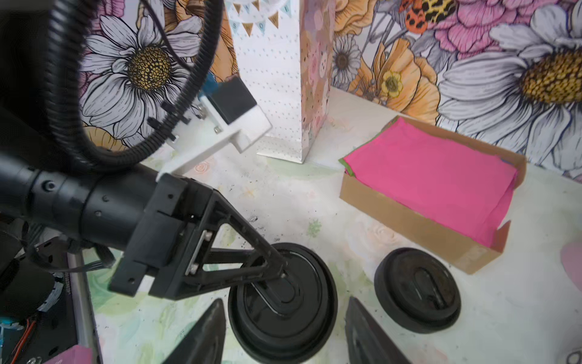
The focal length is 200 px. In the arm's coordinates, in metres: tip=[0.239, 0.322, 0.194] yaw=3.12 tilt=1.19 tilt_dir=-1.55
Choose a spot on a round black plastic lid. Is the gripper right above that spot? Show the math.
Round black plastic lid: at (277, 338)
Going straight down, the gripper lands at: (294, 331)
Gap right in the picture: about -0.012 m
Gap up in the picture: about -0.003 m
Picture right, in the arm's axes = (cos(yaw), sin(yaw)) = (cos(3.12), sin(3.12)) = (-1.000, 0.022)
Picture up, in the arm's axes = (-sin(yaw), cos(yaw)) = (-0.022, -1.000)
Move = gap right * picture right + gap up * picture up = -0.012 * (-1.000, 0.022) + (-0.003) * (-0.022, -1.000) = (0.012, 0.003) m
New position = tip + move = (0.239, 0.322) + (0.012, 0.003) = (0.251, 0.325) m
Distance to move = sqrt(0.012^2 + 0.003^2) = 0.012 m
Lined up (within 0.02 m)? 0.012 < 0.02, so yes
